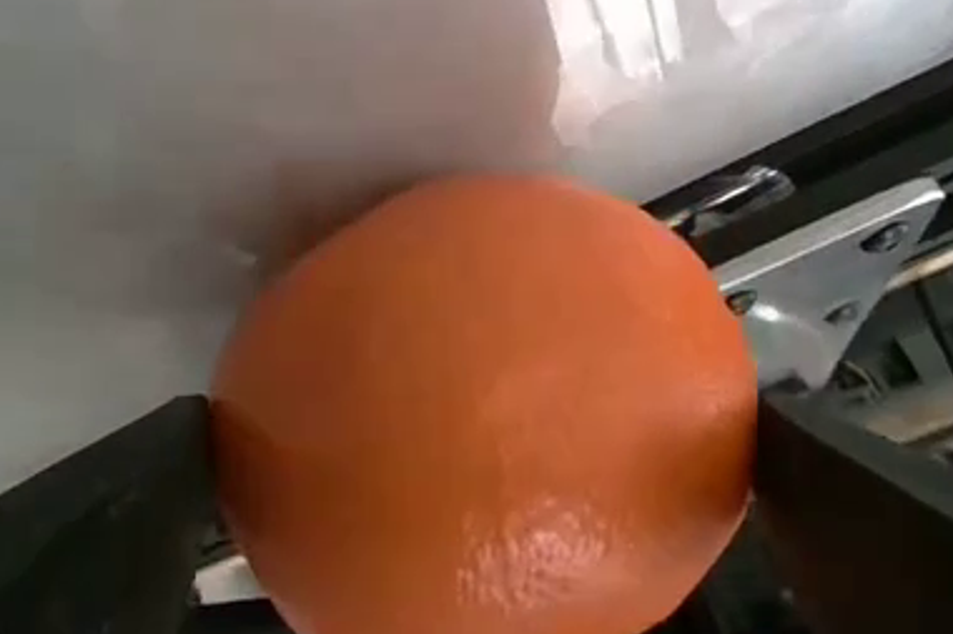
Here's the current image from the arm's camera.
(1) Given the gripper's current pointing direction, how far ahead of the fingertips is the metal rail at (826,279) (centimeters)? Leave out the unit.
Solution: 6.5
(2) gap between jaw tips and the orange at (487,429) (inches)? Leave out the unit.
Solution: 0.8
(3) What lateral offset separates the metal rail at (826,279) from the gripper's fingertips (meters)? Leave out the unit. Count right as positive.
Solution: 0.078
